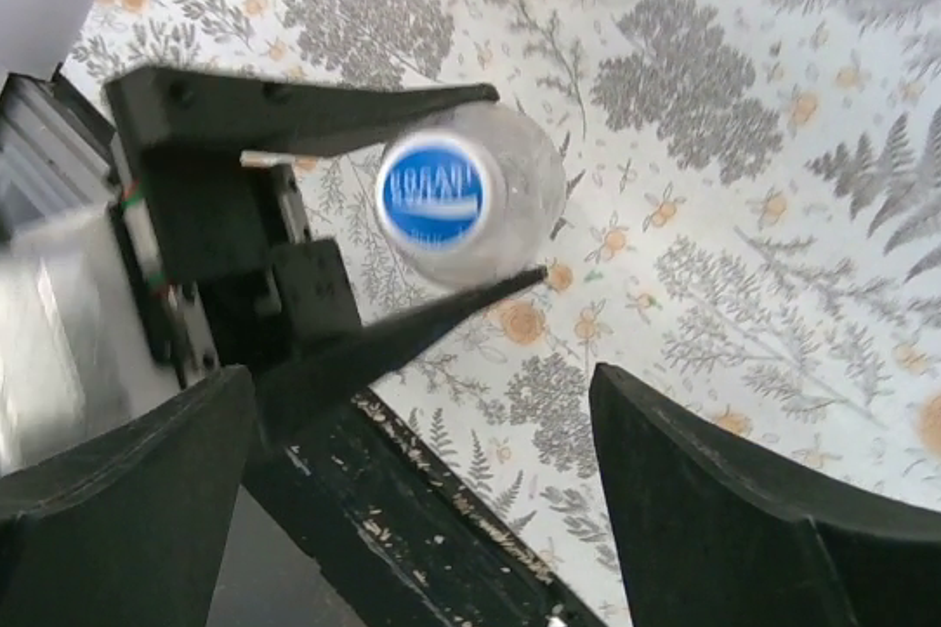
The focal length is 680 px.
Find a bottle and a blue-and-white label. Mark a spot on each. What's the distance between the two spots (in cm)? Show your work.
Bottle: pixel (471, 184), depth ≈ 16.0 cm
Blue-and-white label: pixel (433, 197), depth ≈ 16.2 cm
Offset in the image plane ≈ 0.9 cm
Depth offset = 16.2 − 16.0 = 0.2 cm
Distance = √(offset in the image plane² + depth offset²) = √(0.9² + 0.2²) = 0.9 cm
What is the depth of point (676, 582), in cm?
9.9
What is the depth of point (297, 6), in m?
0.54
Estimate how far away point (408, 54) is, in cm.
49.7
